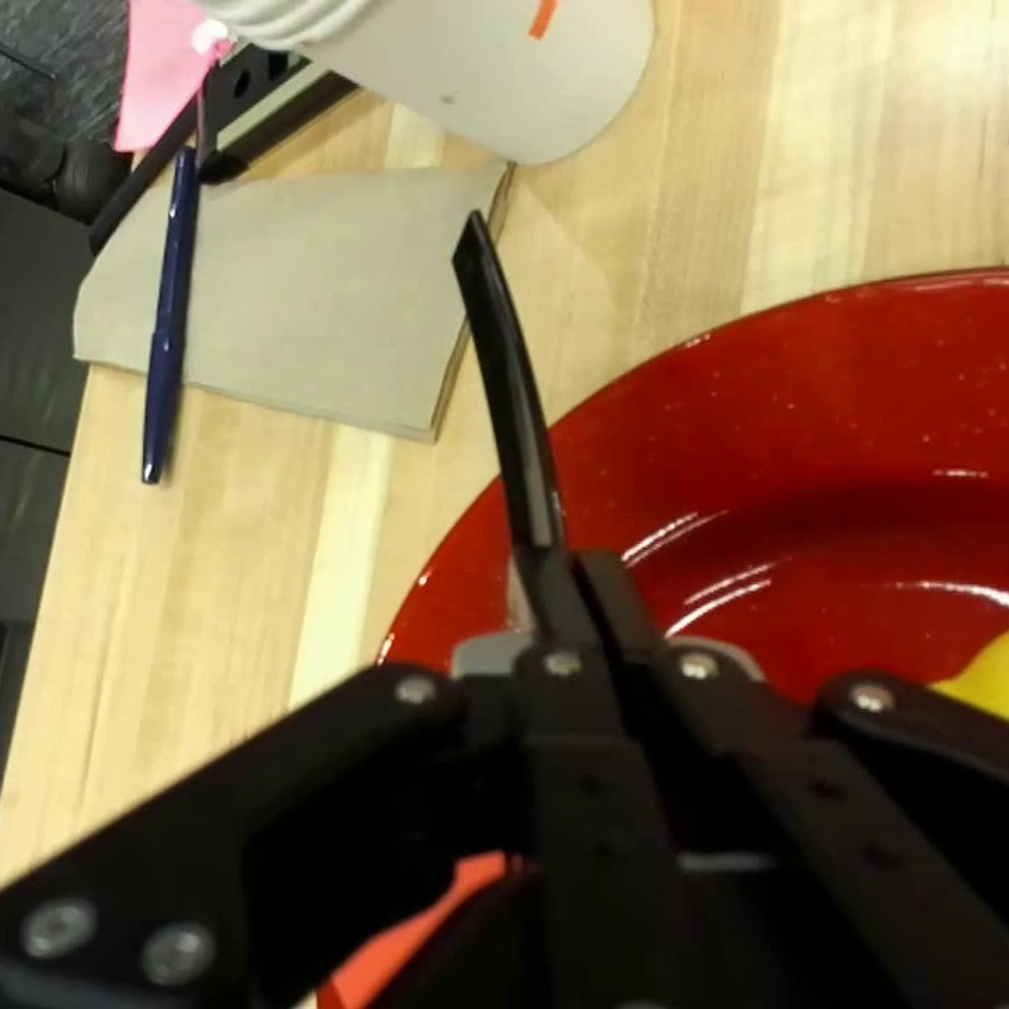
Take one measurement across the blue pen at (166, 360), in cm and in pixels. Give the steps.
Actual size ≈ 13.9 cm
Endpoints: (151, 482), (193, 149)
Size in the image = sqrt((193 - 151)^2 + (482 - 149)^2) = 336 px
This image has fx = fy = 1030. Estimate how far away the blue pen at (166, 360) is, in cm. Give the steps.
Distance = focal length * actual size / size in the image = 1030 * 13.9 / 336 = 42.6 cm
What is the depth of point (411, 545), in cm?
29.3
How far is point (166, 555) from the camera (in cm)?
38.2
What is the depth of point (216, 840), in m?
0.09
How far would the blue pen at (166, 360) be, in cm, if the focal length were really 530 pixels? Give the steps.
Distance = focal length * actual size / size in the image = 530 * 13.9 / 336 = 21.9 cm
